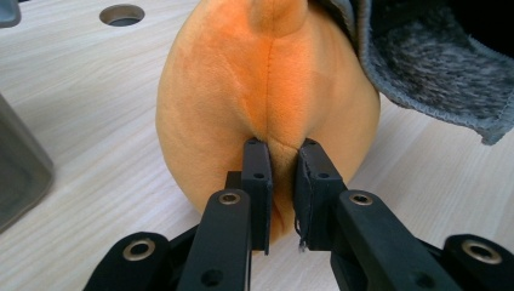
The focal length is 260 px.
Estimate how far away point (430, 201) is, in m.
0.203
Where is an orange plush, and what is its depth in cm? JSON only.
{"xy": [264, 80], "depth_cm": 8.4}
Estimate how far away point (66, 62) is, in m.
0.250
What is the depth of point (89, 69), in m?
0.248
